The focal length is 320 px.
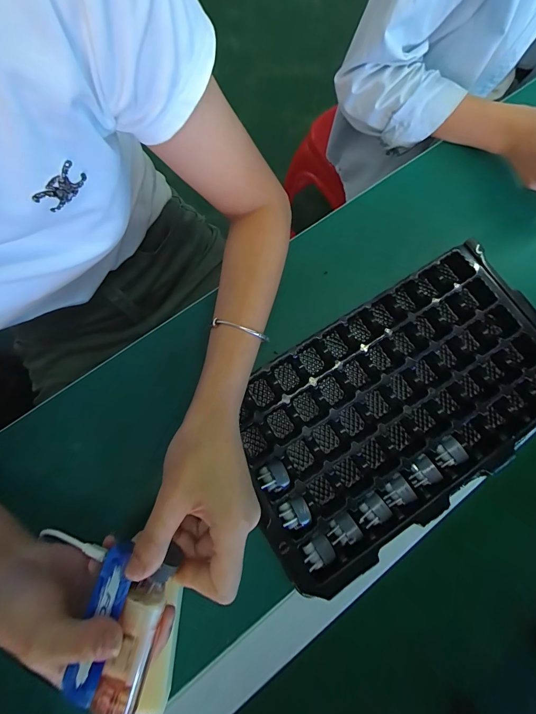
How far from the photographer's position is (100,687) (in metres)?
0.229

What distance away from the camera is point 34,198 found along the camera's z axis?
183mm

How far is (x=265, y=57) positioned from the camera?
122.6cm

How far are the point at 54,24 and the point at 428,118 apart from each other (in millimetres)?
445

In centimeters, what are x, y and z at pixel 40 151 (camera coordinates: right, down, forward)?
(-12.5, -11.4, 16.4)

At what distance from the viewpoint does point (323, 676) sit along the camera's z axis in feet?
1.474

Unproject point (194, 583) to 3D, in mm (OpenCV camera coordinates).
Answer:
(-49, 148, 231)

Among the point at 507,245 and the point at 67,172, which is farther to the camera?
the point at 507,245

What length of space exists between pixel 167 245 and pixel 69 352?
0.224 m

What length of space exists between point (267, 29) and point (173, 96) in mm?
1601

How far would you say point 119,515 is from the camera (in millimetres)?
287

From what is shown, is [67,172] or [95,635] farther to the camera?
[95,635]

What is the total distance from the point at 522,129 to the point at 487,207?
3.51 inches

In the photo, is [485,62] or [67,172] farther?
[485,62]

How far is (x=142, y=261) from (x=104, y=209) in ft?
0.602

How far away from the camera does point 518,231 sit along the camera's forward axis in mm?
405

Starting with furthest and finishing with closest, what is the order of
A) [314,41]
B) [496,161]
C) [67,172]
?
[314,41] → [496,161] → [67,172]

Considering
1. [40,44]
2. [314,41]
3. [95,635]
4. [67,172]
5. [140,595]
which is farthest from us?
[314,41]

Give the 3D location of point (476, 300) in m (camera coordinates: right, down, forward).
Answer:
(0.247, -0.070, 0.378)

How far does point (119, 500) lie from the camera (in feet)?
0.987

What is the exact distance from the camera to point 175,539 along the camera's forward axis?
25.6 centimetres

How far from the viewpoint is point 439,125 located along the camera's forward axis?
396 millimetres

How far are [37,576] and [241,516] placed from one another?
15.4 cm
